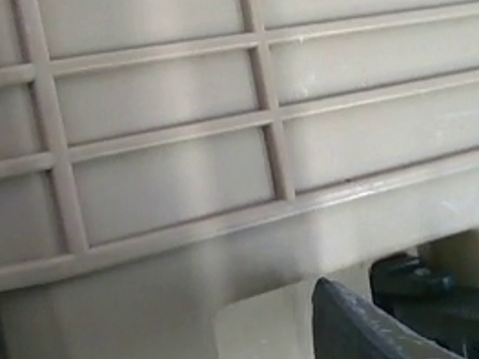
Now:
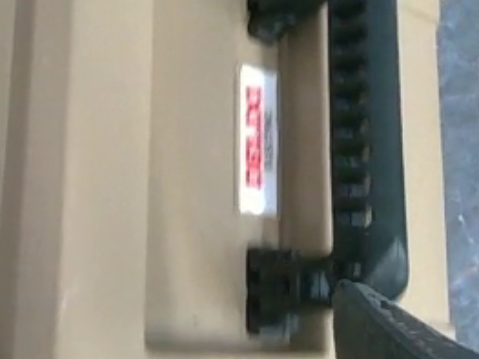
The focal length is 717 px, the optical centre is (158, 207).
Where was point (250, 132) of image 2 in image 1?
out of view
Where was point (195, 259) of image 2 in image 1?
out of view
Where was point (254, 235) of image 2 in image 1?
out of view
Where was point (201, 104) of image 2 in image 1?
hidden
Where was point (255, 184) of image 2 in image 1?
out of view
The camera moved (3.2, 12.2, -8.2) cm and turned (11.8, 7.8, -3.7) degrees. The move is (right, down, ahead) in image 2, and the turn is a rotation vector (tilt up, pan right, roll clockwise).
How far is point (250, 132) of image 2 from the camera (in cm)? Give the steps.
Match in image 1: out of view, so can't triangulate
Estimated depth ≈ 28.3 cm
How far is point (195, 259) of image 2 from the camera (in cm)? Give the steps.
Match in image 1: out of view, so can't triangulate
Estimated depth ≈ 25.7 cm
